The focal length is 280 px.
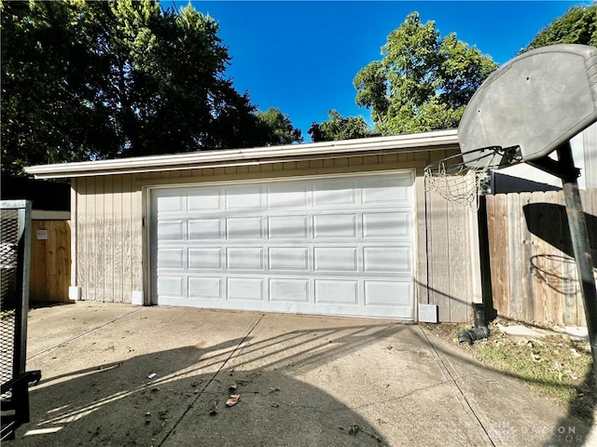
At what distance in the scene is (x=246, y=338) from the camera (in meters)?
3.37

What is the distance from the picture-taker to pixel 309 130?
1906 cm

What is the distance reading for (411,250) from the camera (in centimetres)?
392

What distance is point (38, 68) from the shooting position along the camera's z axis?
848 cm

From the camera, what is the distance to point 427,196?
12.5 ft

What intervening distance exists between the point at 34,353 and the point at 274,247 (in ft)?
9.98

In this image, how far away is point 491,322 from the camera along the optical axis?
3549 mm

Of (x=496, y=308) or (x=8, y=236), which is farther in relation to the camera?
(x=496, y=308)

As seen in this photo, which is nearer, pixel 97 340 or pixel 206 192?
pixel 97 340

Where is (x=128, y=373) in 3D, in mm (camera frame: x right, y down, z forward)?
(-1602, 1418, 2609)

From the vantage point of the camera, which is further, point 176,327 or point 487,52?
point 487,52

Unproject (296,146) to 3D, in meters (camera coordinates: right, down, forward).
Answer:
(-0.03, -1.07, 3.87)

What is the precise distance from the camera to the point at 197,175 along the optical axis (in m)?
4.64

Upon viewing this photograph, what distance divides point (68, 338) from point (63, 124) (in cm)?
921

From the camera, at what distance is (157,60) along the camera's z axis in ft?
34.7

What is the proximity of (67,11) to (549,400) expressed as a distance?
48.1 ft

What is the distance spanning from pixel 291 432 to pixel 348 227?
2755 mm

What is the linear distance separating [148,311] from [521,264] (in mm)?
5402

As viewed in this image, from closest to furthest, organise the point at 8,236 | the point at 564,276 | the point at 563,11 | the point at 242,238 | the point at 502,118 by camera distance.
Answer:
the point at 8,236 → the point at 502,118 → the point at 564,276 → the point at 242,238 → the point at 563,11

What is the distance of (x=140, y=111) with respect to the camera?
39.5 feet

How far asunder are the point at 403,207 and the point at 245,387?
3007 mm

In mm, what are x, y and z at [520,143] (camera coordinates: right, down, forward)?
(1638, -590, 2051)

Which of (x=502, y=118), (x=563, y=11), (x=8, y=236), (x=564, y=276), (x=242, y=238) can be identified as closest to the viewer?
(x=8, y=236)
